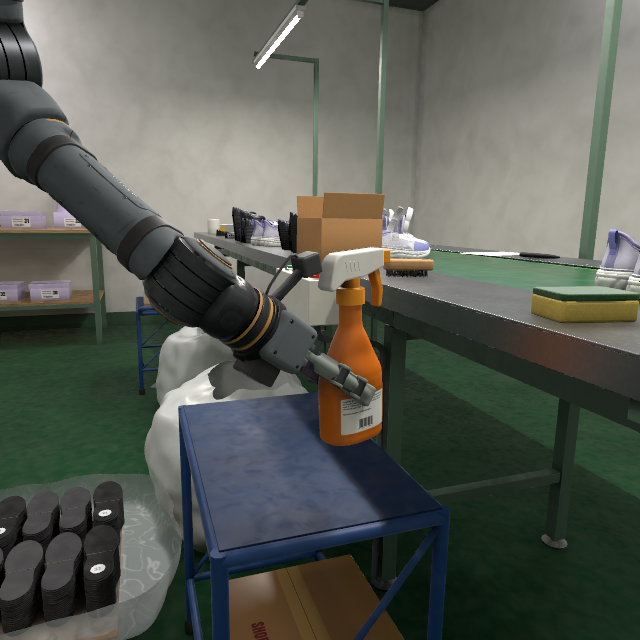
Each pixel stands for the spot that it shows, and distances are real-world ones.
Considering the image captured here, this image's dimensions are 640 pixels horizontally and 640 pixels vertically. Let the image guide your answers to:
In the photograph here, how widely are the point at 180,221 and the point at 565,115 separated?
2.999 m

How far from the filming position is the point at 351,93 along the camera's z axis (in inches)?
184.72

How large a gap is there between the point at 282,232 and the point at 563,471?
3.685 ft

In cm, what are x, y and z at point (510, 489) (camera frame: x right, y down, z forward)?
(51.1, 45.5, 139.1)

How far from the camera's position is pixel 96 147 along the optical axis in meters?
4.102

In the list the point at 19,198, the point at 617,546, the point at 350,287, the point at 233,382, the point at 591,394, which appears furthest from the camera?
the point at 19,198

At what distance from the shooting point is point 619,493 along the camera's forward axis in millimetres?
1784

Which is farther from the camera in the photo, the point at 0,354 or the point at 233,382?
the point at 0,354

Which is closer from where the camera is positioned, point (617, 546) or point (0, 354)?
point (617, 546)

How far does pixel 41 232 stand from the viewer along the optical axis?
3.495m

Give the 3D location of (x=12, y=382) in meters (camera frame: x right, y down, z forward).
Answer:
(-1.706, 0.347, 2.876)

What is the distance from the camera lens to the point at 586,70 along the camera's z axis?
310.2cm

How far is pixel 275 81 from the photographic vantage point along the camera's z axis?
14.619ft

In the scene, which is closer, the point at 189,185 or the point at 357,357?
the point at 357,357

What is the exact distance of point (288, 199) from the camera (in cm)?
468.2

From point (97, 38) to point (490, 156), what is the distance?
3142 mm

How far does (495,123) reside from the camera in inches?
153.60

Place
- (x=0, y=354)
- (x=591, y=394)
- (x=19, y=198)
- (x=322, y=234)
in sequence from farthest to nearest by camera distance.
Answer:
1. (x=19, y=198)
2. (x=0, y=354)
3. (x=322, y=234)
4. (x=591, y=394)

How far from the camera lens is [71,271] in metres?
4.208

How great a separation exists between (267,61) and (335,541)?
4525 mm

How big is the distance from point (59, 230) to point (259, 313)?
354.3 cm

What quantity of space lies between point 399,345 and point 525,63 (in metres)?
3.248

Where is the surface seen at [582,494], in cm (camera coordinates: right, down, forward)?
(89.8, 59.7, 177.4)
